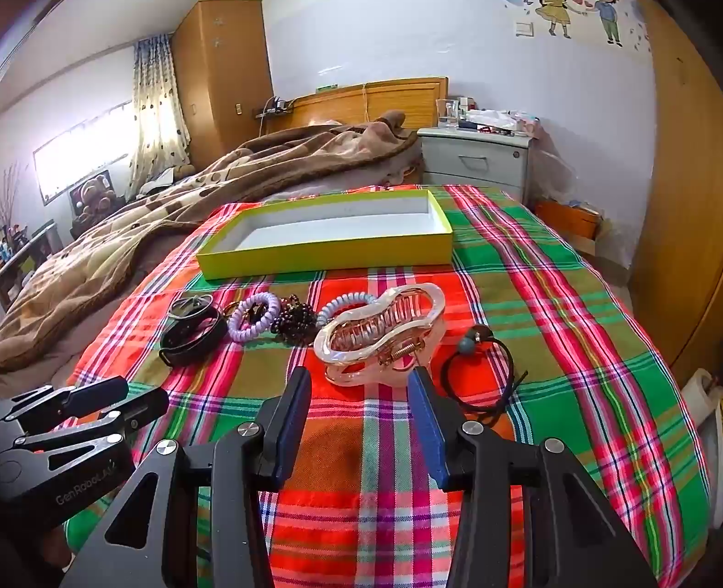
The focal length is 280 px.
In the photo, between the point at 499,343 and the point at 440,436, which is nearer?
the point at 440,436

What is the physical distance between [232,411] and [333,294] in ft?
0.43

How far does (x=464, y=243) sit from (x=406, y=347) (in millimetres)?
195

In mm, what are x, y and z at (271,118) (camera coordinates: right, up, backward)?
(-698, 1385, -1840)

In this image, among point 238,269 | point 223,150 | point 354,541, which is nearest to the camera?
point 354,541

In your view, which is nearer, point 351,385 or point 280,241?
point 351,385

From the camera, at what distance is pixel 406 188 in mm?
482

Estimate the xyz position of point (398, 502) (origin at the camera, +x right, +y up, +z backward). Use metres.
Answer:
(0.018, -0.100, -0.108)

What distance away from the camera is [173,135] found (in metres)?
1.88

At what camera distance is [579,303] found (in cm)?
20.6

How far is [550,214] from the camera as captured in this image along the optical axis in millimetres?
946

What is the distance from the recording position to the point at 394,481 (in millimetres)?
118

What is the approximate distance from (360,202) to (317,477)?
35.0 centimetres

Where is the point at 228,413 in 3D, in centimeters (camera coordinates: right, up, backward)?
(-8.7, -7.7, -15.8)

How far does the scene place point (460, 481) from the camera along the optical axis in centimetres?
6.1

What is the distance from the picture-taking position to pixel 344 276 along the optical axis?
0.28 metres

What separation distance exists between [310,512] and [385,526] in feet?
0.12

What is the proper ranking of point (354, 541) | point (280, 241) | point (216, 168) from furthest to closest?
1. point (216, 168)
2. point (280, 241)
3. point (354, 541)

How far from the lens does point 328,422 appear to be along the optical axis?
0.480 feet

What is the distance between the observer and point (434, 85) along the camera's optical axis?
1072mm

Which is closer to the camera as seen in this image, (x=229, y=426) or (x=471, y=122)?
(x=229, y=426)

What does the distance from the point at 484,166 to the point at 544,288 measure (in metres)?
0.79

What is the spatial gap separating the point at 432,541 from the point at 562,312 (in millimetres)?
206
